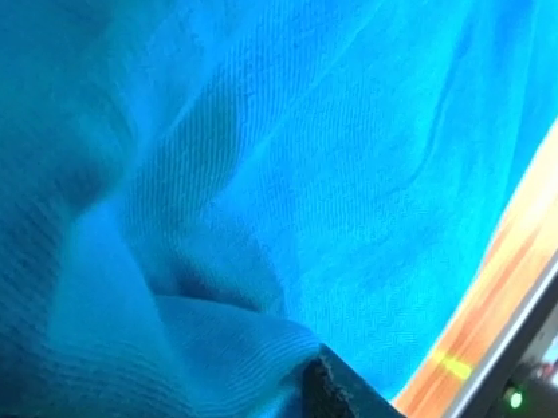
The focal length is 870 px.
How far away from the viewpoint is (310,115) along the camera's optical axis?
15.1 centimetres

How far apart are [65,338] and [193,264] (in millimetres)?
52

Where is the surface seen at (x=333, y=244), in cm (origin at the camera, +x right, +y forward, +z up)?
(1.0, 17.0, -0.7)

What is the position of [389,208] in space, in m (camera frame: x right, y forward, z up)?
(0.022, 0.183, 0.000)

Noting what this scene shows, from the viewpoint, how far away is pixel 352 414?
10.6cm

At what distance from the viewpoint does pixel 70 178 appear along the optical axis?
8.4cm

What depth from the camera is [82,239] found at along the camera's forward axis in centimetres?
8.6

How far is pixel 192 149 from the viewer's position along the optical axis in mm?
123

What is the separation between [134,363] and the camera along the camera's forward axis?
9.4cm

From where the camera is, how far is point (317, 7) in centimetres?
13.4

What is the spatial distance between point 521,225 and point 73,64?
13.80 inches

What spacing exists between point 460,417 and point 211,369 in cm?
39.8

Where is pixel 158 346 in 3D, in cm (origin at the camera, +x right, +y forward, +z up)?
(-1.4, 10.1, -1.6)

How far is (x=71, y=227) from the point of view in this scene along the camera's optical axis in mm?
83

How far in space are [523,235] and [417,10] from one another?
0.280m

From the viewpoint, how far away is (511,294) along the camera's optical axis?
469 millimetres

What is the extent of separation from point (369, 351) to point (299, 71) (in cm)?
8.5
